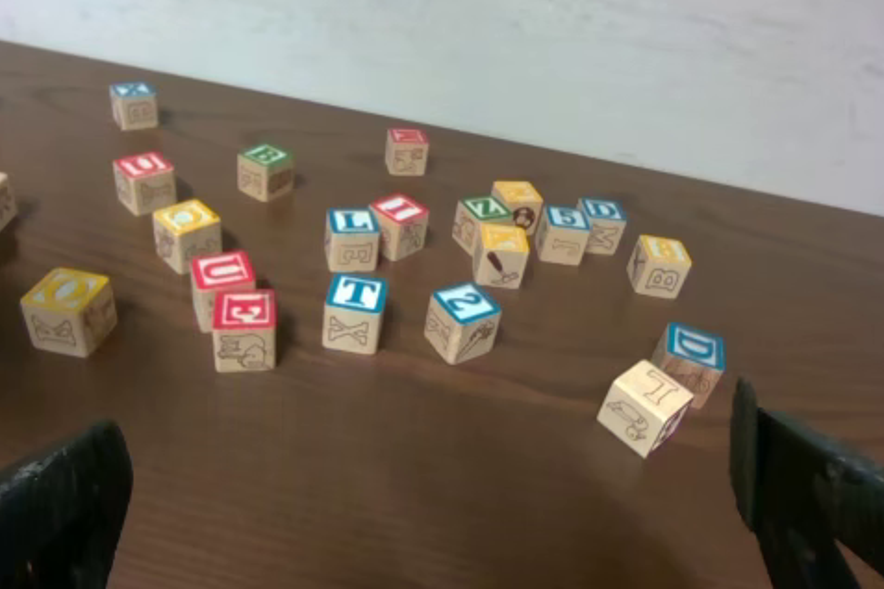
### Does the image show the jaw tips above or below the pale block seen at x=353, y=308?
The jaw tips appear below the pale block seen at x=353, y=308 in the image.

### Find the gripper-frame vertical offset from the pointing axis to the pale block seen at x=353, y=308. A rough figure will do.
The gripper should go 3 inches down.

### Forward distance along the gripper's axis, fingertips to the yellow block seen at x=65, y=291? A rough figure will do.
Something like 7 inches.

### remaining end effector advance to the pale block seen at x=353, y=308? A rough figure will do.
8 inches forward.

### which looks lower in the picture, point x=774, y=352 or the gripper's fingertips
The gripper's fingertips are lower in the picture.

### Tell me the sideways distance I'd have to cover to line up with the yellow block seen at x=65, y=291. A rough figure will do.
7 inches to the left or so.

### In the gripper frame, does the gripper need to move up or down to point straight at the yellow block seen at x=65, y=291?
It's down in the gripper's frame.

